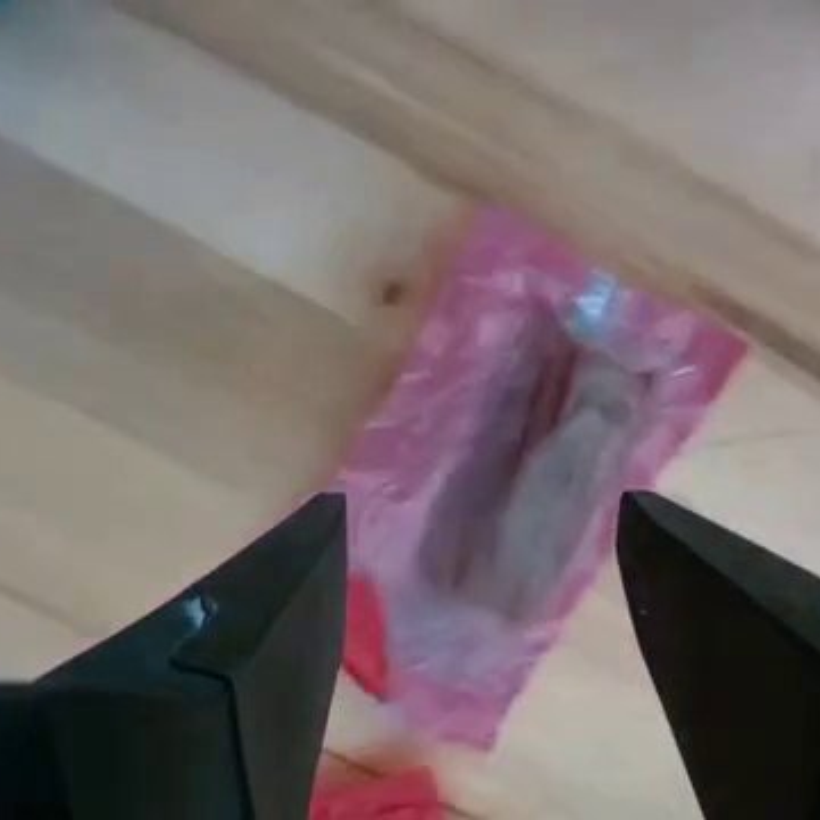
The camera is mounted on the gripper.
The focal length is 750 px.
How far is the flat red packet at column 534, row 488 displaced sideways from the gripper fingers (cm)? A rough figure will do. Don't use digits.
one centimetre to the right
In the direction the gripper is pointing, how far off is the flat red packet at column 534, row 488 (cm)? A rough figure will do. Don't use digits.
five centimetres
